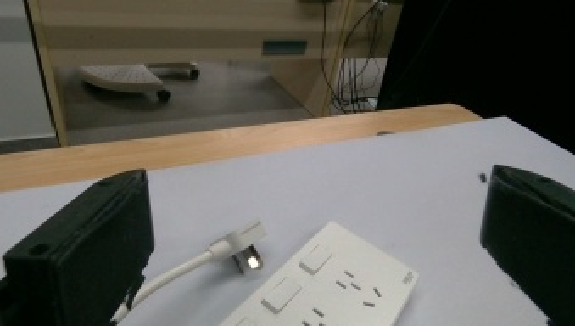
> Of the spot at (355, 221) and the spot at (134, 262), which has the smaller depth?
The spot at (134, 262).
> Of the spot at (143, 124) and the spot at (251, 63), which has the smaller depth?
The spot at (143, 124).
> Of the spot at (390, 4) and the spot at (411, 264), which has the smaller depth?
The spot at (411, 264).
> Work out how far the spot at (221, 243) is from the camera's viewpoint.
~0.274 m.
